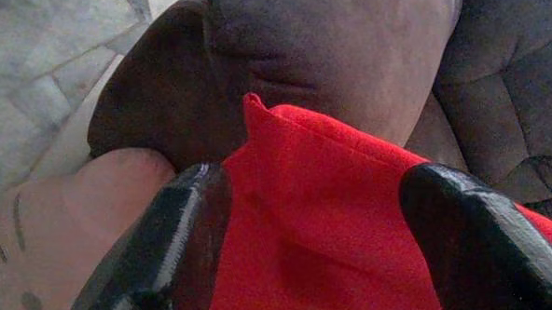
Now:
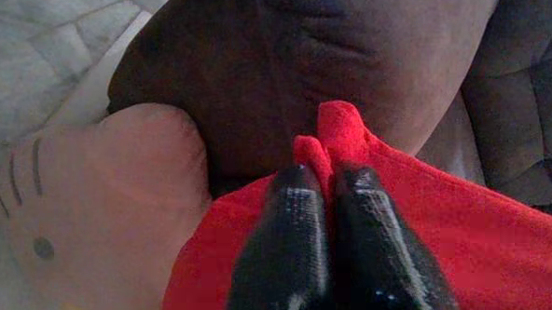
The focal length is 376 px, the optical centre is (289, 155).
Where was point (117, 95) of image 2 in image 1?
[96, 142]
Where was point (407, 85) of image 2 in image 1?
[358, 112]
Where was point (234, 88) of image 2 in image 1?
[200, 128]
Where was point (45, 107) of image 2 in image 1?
[27, 159]
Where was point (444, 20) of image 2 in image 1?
[389, 45]
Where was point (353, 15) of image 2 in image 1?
[295, 53]
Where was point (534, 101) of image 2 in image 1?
[510, 102]
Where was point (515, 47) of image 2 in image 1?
[483, 53]
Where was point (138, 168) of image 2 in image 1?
[117, 215]
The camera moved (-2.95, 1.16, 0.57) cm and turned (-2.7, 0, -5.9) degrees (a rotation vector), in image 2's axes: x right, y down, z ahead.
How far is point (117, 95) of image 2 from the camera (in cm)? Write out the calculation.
In image 1: (96, 142)
Lens distortion: small
With the camera's turn undone = (96, 142) rotated by (2.7, 0, 5.9) degrees = (99, 104)
Parallax in x = 99 − 117 = -18 px
Pixels from centre = 99 − 289 = -190 px
Depth = (focal length × move right − pixels from centre × move ahead) / parallax = (376 × (-2.95) − (-190) × 0.57) / (-18) = (-1109.2 − (-108.3)) / (-18) = -1000.9 / (-18) = 55.6 cm
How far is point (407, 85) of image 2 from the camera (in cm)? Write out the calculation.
In image 1: (358, 112)
Lens distortion: small
With the camera's turn undone = (358, 112) rotated by (2.7, 0, 5.9) degrees = (363, 101)
Parallax in x = 363 − 407 = -44 px
Pixels from centre = 363 − 289 = 74 px
Depth = (focal length × move right − pixels from centre × move ahead) / parallax = (376 × (-2.95) − 74 × 0.57) / (-44) = (-1109.2 − 42.18) / (-44) = -1151.38 / (-44) = 26.2 cm
